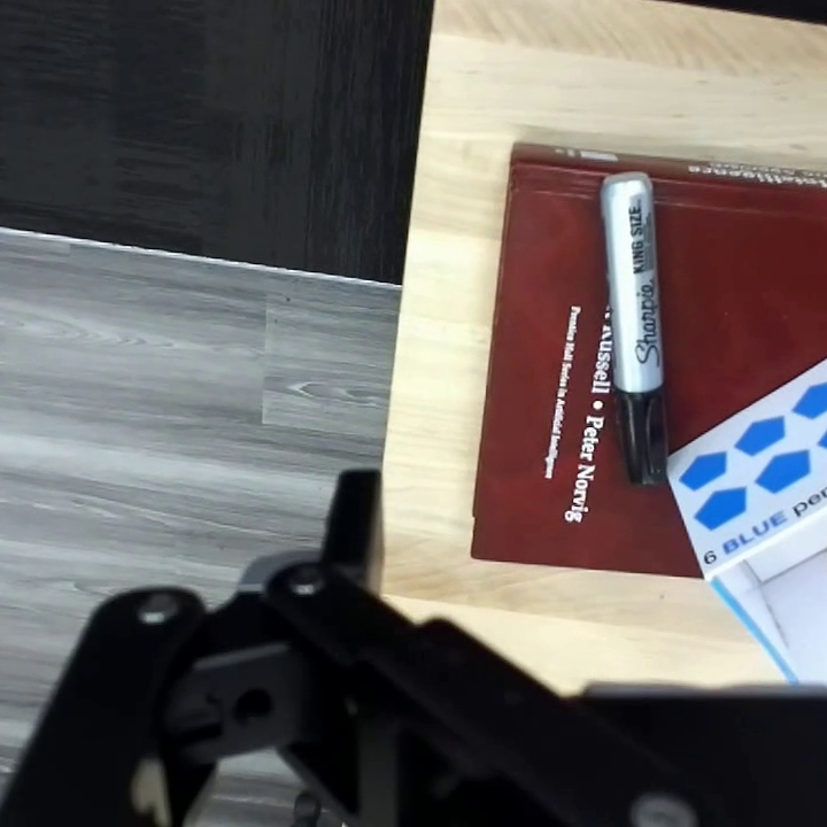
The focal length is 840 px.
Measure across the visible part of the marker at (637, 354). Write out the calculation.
Real span ≈ 14.0 cm
Opposite edges: (625, 172), (646, 485)
Apparent span = √((646 − 625)² + (485 − 172)²) = 314 px
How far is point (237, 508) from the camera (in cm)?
148.2
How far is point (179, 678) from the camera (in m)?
0.099
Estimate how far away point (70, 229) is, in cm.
127.5
